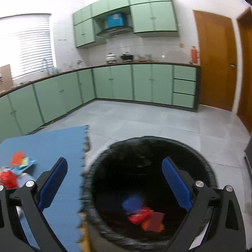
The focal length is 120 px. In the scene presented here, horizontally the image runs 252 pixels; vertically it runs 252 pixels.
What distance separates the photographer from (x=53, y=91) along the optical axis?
163.6 centimetres

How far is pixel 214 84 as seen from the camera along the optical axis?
1.762 meters

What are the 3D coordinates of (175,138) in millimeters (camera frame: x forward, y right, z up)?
(1231, 534, -137)

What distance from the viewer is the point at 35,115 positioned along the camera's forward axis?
56.95 inches

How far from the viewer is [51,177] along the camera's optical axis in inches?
2.79

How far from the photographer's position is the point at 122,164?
36.9 cm

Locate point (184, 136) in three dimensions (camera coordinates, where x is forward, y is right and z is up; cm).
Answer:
(125.5, 65.9, -11.4)

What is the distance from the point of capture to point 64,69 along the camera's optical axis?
217.6 cm

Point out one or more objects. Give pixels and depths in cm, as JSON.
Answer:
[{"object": "blue bag", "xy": [131, 203], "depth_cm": 39.9}, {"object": "dark red sponge", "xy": [156, 224], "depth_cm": 31.8}, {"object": "black-lined trash bin", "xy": [154, 143], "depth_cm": 38.1}, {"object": "grey tiled floor", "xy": [144, 117], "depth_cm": 171.7}, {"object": "red packet", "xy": [139, 216], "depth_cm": 34.6}]

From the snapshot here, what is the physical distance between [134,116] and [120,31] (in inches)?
68.85

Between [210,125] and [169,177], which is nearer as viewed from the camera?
[169,177]

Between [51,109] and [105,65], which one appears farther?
[105,65]

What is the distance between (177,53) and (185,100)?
0.958 metres

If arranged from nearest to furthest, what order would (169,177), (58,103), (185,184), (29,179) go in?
(185,184) → (169,177) → (29,179) → (58,103)

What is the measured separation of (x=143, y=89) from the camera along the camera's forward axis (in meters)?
2.046

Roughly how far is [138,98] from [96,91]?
978mm

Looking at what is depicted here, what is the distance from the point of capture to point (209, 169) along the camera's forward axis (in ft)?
0.796

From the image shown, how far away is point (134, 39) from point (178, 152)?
2556 millimetres
